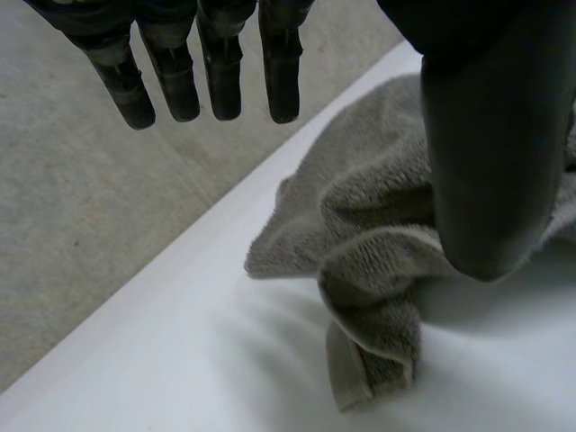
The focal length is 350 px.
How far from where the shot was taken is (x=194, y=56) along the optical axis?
0.629 metres

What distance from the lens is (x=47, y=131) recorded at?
0.521 m

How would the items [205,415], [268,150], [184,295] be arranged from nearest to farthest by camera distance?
1. [205,415]
2. [184,295]
3. [268,150]

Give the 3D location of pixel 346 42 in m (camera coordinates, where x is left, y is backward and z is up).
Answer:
(-0.134, -0.814, 0.409)

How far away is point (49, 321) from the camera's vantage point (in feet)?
1.760

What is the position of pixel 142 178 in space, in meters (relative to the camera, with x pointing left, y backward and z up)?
(0.247, -0.596, 0.068)

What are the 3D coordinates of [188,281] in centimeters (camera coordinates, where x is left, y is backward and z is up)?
(12.4, -43.6, -7.7)

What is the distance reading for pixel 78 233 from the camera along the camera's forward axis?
21.68 inches

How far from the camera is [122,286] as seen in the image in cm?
58.5

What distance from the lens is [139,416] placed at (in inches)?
10.93

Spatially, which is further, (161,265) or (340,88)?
(340,88)

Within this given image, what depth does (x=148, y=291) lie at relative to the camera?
1.612ft

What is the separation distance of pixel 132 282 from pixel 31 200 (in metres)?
0.190

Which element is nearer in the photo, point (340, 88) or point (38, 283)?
point (38, 283)

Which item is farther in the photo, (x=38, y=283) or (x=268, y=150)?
(x=268, y=150)

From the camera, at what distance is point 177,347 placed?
0.325 meters

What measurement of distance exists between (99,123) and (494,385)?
0.604 metres

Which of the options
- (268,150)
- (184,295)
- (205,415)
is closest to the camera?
(205,415)

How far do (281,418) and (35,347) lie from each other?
50.6cm

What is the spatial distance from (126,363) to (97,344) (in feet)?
0.371

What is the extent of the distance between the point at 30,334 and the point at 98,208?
0.692 ft

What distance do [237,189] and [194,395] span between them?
0.442 meters

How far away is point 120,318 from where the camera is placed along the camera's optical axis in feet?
1.540
